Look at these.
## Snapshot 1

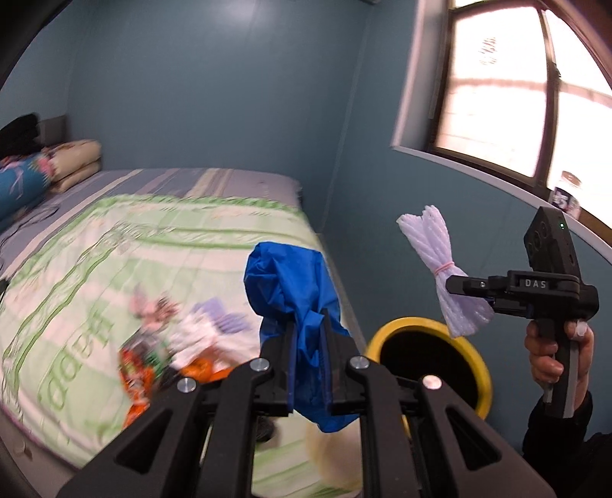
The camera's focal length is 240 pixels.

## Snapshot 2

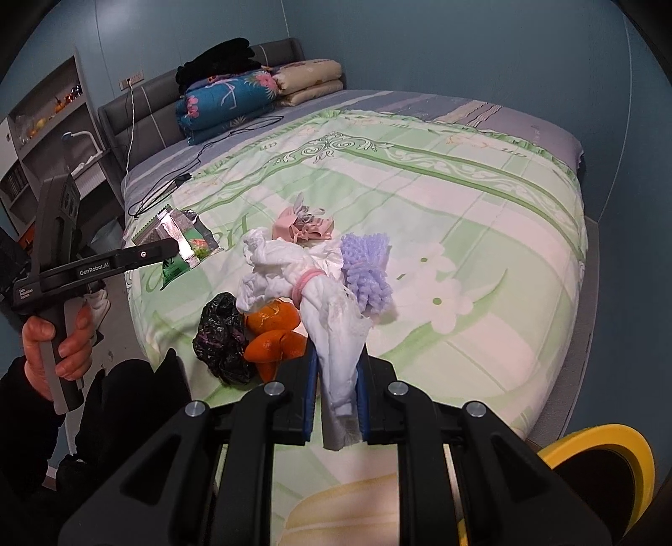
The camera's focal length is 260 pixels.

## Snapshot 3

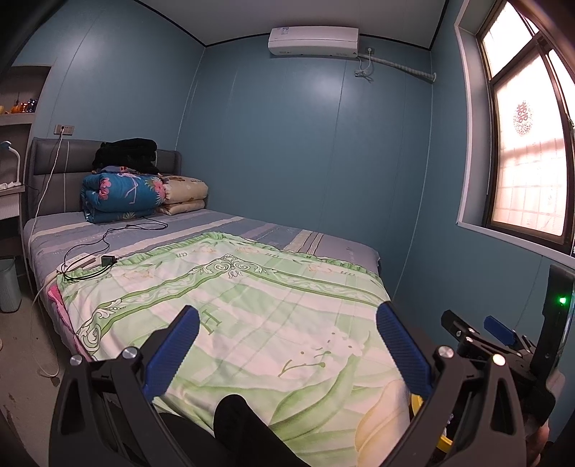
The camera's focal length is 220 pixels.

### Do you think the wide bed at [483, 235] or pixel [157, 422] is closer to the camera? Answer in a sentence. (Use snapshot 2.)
It looks like pixel [157, 422] is nearer.

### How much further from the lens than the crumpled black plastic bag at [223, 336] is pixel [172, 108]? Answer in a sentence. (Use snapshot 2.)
It's 1.108 m deeper.

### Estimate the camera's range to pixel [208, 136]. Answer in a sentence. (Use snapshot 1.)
The depth is 1.461 m.

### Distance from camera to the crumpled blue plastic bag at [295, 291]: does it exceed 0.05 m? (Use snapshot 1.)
Yep.

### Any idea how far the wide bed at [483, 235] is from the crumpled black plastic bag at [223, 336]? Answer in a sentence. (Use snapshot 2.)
It's about 0.316 m.

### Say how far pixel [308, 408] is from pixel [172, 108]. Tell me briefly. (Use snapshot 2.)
Approximately 2.118 m.

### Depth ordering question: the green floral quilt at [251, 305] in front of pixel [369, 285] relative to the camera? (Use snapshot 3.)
Yep.

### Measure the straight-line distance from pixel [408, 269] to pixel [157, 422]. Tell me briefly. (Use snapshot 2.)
0.327 m or so.

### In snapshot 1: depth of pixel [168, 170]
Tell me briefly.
Roughly 1.451 m from the viewpoint.

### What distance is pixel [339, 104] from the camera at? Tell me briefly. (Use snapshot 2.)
Roughly 1.255 m from the viewpoint.

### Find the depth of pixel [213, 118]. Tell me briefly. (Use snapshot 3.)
Depth: 2.060 m.

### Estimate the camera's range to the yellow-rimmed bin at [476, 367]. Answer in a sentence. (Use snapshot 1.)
It's about 0.343 m away.

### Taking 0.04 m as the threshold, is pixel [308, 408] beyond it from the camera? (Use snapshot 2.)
Yep.

